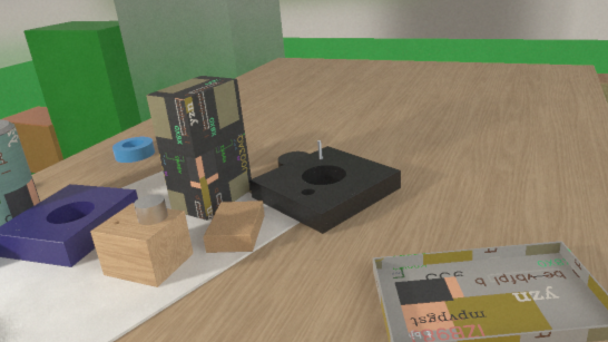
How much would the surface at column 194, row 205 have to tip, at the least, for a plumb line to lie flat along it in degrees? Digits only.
0
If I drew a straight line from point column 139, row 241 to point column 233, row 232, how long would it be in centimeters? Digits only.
9.1
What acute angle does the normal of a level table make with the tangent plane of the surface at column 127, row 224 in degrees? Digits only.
90
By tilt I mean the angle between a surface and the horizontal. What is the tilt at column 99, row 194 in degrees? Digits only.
0
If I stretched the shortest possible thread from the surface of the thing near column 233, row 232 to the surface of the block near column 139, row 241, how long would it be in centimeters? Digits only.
1.3
